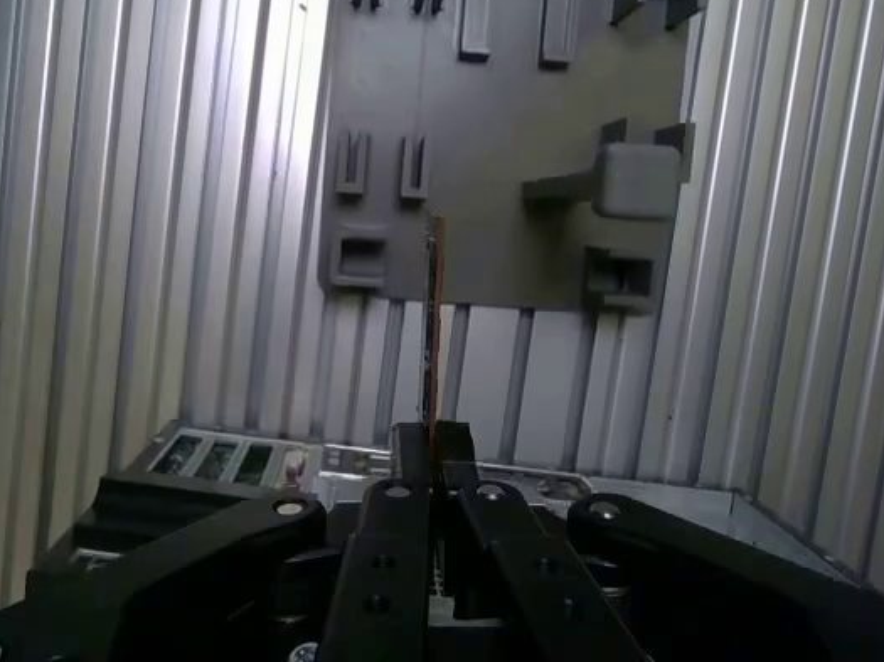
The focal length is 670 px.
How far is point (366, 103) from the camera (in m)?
0.386
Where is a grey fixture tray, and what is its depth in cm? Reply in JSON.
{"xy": [504, 96], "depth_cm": 38.7}
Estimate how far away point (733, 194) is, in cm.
40.1
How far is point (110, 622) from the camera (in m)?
0.082
